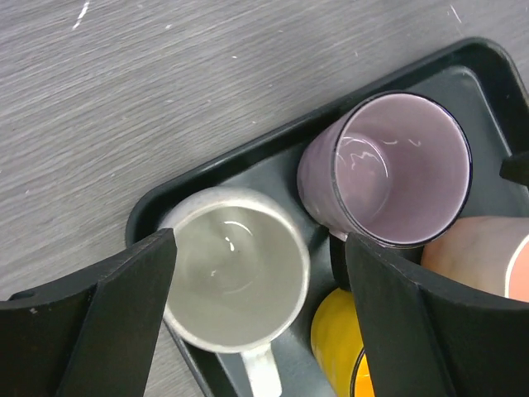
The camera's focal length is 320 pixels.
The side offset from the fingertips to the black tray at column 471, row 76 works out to 188 mm right.
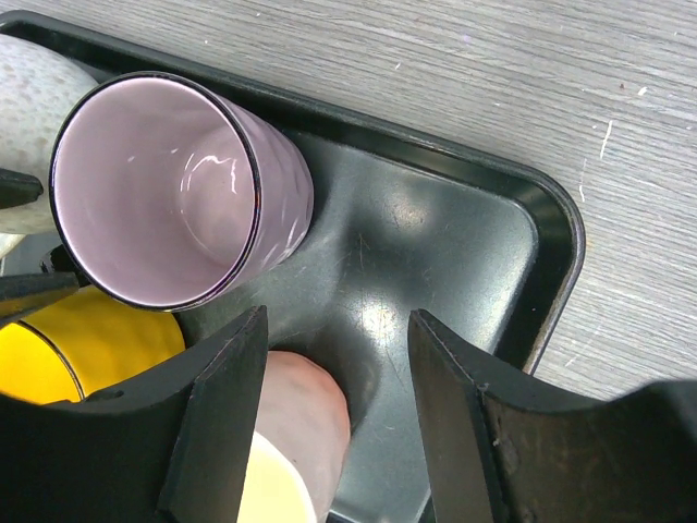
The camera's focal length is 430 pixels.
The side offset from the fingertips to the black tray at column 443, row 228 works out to 54 mm right.
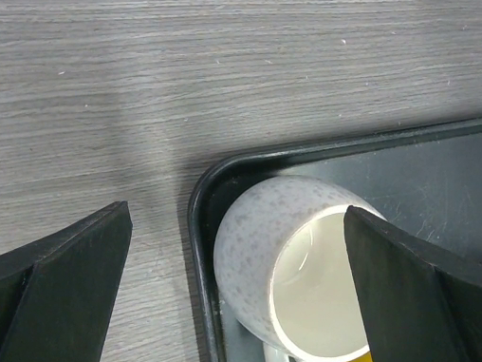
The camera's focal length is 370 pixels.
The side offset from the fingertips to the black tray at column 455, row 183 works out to 180 mm right.
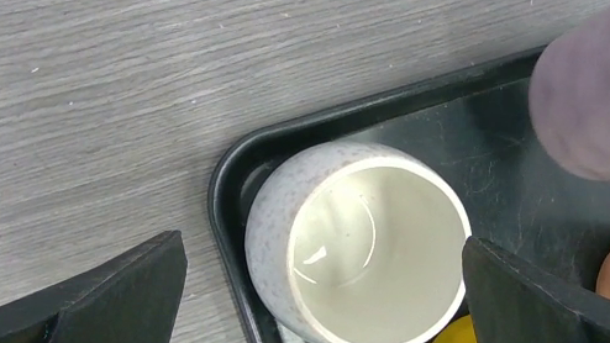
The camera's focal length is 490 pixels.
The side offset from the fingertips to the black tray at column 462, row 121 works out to 81 mm right.
